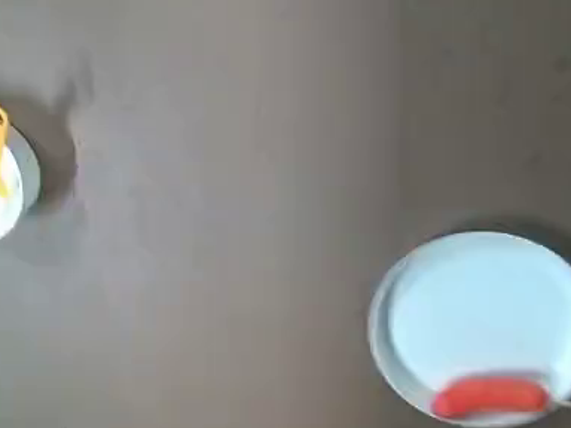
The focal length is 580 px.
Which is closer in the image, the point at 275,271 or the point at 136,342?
the point at 275,271

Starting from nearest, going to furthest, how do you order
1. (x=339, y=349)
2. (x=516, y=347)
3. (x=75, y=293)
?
1. (x=516, y=347)
2. (x=339, y=349)
3. (x=75, y=293)

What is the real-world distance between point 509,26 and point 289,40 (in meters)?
0.167

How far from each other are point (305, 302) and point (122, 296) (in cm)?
18.4

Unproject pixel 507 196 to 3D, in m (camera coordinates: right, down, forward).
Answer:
(0.178, -0.014, 0.457)

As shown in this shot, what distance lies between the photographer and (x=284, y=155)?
49.1 cm

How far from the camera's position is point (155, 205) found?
532 millimetres

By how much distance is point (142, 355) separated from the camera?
584mm

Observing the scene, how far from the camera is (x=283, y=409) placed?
1.845 feet

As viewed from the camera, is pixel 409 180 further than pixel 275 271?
No

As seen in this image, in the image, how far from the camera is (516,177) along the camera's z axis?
0.451 m

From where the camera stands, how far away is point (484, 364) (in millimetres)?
496

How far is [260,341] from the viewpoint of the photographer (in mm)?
547

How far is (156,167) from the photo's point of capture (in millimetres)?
521

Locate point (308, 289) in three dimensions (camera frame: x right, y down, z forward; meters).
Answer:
(0.021, 0.068, 0.519)

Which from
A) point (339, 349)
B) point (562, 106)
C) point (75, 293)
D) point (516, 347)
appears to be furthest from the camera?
point (75, 293)

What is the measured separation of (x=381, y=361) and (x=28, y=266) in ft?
1.187

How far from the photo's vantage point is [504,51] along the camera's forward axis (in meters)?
0.428

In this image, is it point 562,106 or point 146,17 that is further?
point 146,17

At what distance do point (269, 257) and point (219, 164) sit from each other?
0.310 feet

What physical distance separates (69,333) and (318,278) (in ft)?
0.904

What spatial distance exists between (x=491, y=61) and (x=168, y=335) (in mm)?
383

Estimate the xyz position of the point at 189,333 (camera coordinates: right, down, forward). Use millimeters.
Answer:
(-94, 117, 562)
